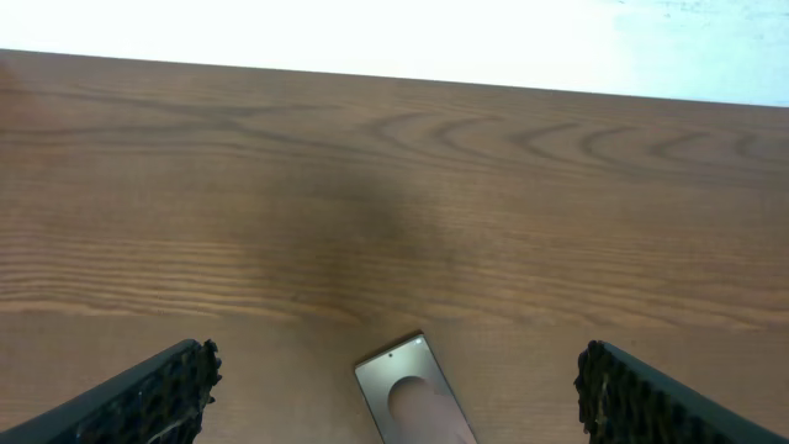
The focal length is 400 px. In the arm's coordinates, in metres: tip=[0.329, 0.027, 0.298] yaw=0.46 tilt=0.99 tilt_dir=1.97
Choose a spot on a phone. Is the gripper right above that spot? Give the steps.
Phone: at (414, 408)
Going straight down, the gripper lands at: (362, 430)
Gap right in the picture ~ 0.047 m
Gap up in the picture ~ 0.018 m
Picture right, in the arm's axes = (cos(yaw), sin(yaw)) = (cos(0.46), sin(0.46)) = (0.896, 0.444)
Picture up, in the arm's axes = (-sin(yaw), cos(yaw)) = (-0.444, 0.896)
Move = gap right * picture right + gap up * picture up = 0.047 * (0.896, 0.444) + 0.018 * (-0.444, 0.896) = (0.034, 0.037) m
Goal = tip + move = (0.329, 0.027) + (0.034, 0.037) = (0.363, 0.064) m
Distance to move = sqrt(0.034**2 + 0.037**2) = 0.050 m
Lined up (within 0.02 m)? 0.050 >= 0.02, so no
